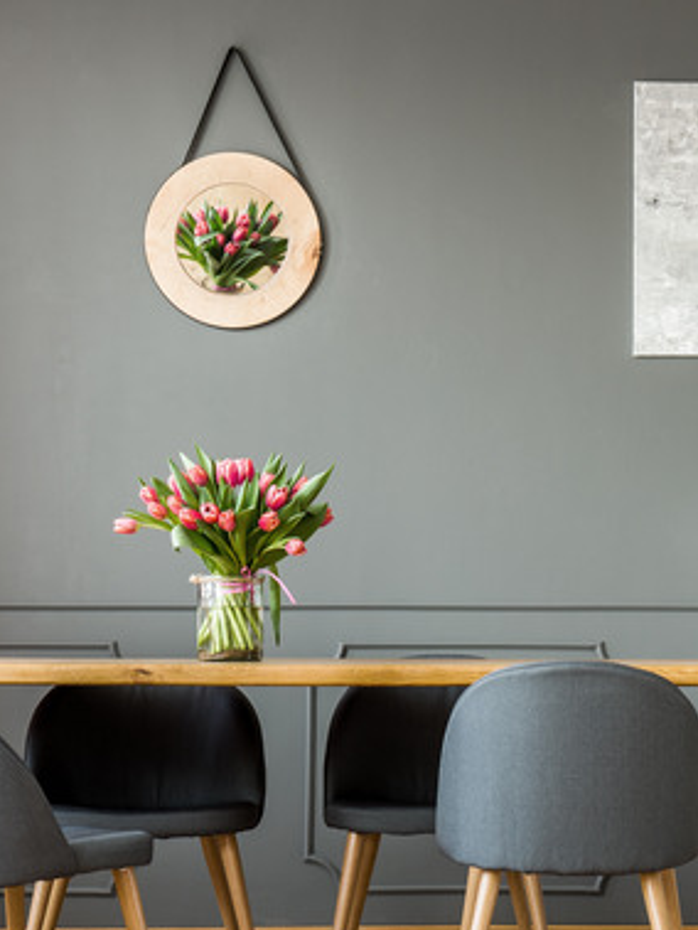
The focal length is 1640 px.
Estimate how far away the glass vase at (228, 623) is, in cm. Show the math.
Opposite edges: (228, 577), (228, 662)
Physical span ≈ 17.2 cm
Apparent span = 662 − 577 = 85 px
Distance = focal length × physical span ÷ apparent span = 1640 × 17.2 ÷ 85 = 331.9 cm
